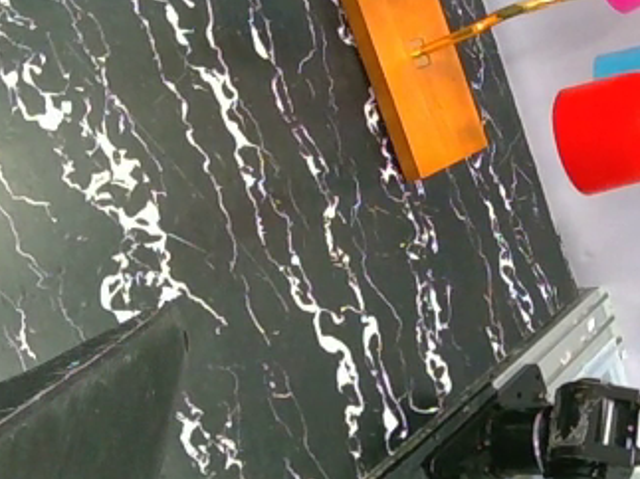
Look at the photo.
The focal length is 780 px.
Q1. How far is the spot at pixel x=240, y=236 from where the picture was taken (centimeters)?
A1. 55.3 centimeters.

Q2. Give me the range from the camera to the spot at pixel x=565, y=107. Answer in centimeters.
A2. 52.8 centimeters.

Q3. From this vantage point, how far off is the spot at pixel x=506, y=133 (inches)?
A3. 32.2 inches.

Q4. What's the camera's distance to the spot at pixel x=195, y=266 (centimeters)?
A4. 52.5 centimeters.

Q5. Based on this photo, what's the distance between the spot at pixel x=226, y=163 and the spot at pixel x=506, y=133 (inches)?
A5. 14.9 inches.

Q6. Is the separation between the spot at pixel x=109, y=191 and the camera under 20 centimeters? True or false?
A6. False.

